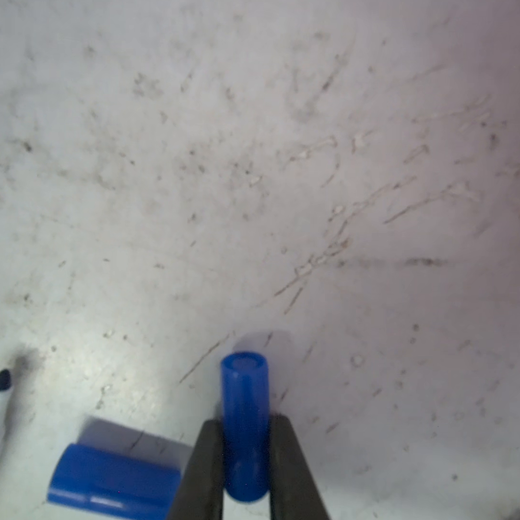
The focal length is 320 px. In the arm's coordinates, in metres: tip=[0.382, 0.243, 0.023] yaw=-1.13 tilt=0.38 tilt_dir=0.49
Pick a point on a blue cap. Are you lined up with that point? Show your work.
Blue cap: at (243, 420)
Going straight down, the gripper lands at: (239, 434)
Offset right in the picture ≈ 0.002 m
Offset up in the picture ≈ 0.010 m
Picture right, in the arm's axes = (cos(yaw), sin(yaw)) = (cos(-1.13), sin(-1.13)) = (0.427, -0.904)
Picture up, in the arm's axes = (-sin(yaw), cos(yaw)) = (0.904, 0.427)
Move = offset right · picture right + offset up · picture up = 0.002 · (0.427, -0.904) + 0.010 · (0.904, 0.427) = (0.010, 0.002) m
Goal = tip + move = (0.382, 0.243) + (0.010, 0.002) = (0.392, 0.245) m
Distance to move = √(0.010² + 0.002²) = 0.010 m
Lined up (within 0.02 m)? 0.010 < 0.02, so yes
